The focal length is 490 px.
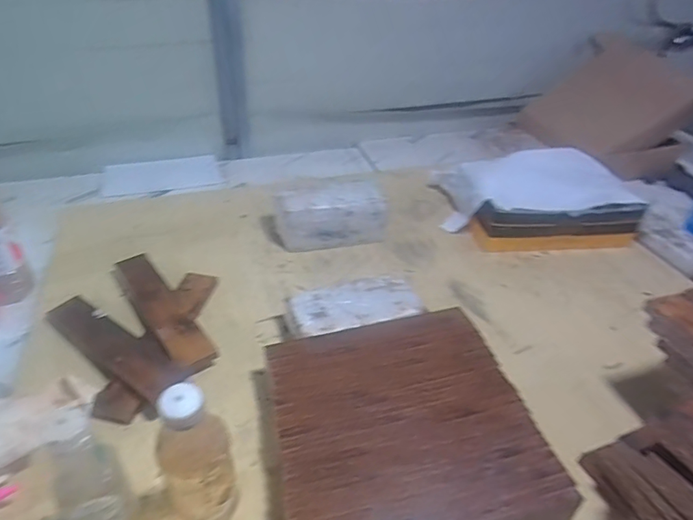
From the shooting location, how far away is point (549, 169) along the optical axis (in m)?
1.173

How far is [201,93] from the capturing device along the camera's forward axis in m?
1.270

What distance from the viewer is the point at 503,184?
4.164 feet

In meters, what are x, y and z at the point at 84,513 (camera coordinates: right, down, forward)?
(-0.243, 0.235, 0.433)

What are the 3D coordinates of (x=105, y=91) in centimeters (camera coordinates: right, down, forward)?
(-64.8, -45.2, 126.3)

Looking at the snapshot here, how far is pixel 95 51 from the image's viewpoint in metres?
1.218

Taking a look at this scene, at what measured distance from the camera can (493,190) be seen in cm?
130.0

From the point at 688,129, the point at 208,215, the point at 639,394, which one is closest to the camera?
the point at 639,394

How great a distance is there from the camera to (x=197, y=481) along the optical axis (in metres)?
0.461

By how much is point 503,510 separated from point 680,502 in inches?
6.51

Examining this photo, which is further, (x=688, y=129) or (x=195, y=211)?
(x=688, y=129)

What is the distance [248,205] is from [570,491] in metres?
0.832

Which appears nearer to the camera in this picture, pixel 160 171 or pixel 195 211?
pixel 195 211

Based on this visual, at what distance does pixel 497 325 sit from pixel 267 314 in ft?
1.271

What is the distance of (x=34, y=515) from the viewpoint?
1.763 ft

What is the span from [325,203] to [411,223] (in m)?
0.238

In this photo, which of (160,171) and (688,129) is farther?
(688,129)

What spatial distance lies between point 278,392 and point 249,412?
8.8cm

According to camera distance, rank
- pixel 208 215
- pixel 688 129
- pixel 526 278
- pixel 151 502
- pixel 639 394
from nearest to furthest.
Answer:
pixel 151 502 < pixel 639 394 < pixel 526 278 < pixel 208 215 < pixel 688 129

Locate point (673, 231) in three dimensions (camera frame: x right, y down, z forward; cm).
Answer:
(67.6, -6.0, 108.6)

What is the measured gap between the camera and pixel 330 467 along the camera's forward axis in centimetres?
53.9

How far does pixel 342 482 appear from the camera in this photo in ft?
1.733

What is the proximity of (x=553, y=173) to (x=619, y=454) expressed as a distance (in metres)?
0.737
